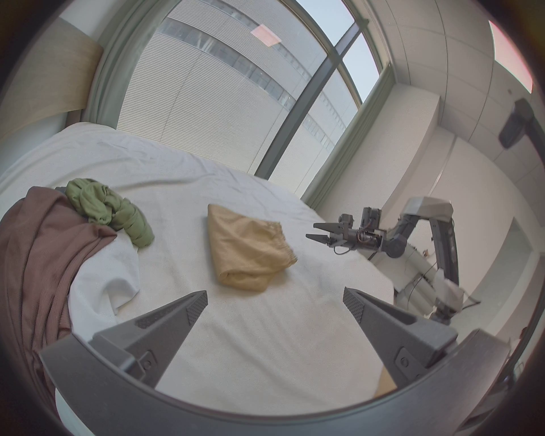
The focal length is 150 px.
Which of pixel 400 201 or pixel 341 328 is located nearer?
pixel 341 328

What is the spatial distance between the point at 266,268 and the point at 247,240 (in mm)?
83

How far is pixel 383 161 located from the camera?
1661mm

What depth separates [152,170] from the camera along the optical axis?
45.0 cm

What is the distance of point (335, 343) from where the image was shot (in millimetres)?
266

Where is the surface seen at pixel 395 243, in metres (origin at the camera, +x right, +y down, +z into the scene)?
(0.336, 0.069, 0.326)

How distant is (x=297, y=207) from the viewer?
117.5 centimetres

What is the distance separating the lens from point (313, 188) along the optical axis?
1892 mm

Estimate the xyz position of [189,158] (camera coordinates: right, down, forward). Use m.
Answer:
(-0.513, -0.374, 0.803)

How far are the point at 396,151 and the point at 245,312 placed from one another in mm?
2453

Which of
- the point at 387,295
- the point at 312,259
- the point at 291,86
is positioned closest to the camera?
the point at 312,259

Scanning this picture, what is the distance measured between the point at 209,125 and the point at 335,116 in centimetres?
149.4

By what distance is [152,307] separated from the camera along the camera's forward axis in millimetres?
163

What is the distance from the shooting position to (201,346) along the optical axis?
159mm

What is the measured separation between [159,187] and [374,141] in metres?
2.503

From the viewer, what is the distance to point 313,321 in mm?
304

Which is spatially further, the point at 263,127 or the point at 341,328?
the point at 263,127

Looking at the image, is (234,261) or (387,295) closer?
(234,261)

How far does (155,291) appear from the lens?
185mm

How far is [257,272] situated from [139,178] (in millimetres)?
471

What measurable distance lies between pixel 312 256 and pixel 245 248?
34.6 centimetres

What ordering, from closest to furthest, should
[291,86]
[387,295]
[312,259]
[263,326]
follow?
[263,326] < [312,259] < [387,295] < [291,86]

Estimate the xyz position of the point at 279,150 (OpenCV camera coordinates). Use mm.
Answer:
(71, -678, 1380)
